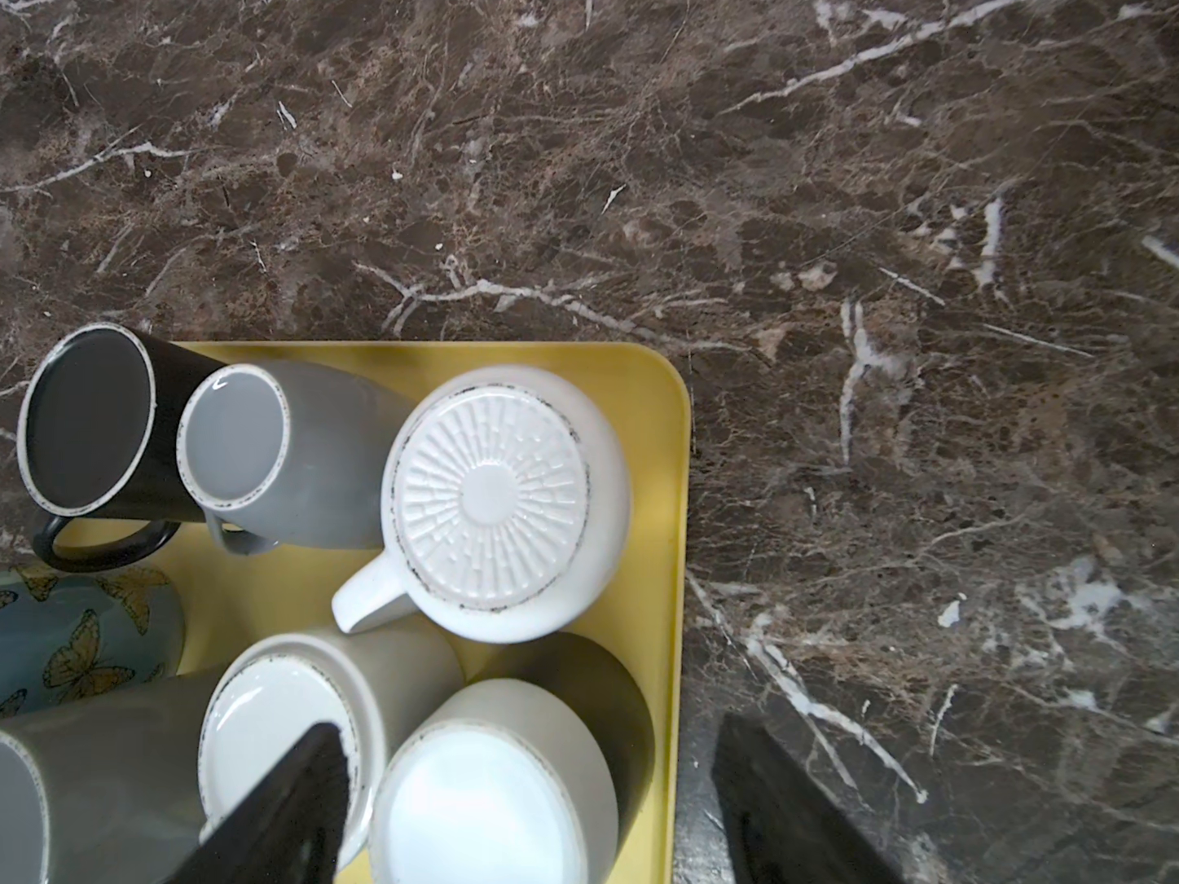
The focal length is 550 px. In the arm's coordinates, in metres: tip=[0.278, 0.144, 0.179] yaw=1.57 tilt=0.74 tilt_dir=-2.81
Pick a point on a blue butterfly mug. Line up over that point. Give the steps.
Blue butterfly mug: at (6, 637)
Going straight down, the gripper lands at: (633, 633)
Gap right in the image ≈ -0.257 m
Gap up in the image ≈ 0.003 m
Image right, in the arm's axes = (cos(yaw), sin(yaw)) = (cos(1.57), sin(1.57)) = (0.001, 1.000)
Image up, in the arm's axes = (-sin(yaw), cos(yaw)) = (-1.000, 0.001)
Move = gap right · image right + gap up · image up = -0.257 · (0.001, 1.000) + 0.003 · (-1.000, 0.001) = (-0.003, -0.257) m
Target = tip + move = (0.278, 0.144) + (-0.003, -0.257) = (0.275, -0.113) m
Distance to move = √((-0.003)² + (-0.257)²) = 0.257 m
Lined up before moving (within 0.02 m)? 0.257 ≥ 0.02, so no
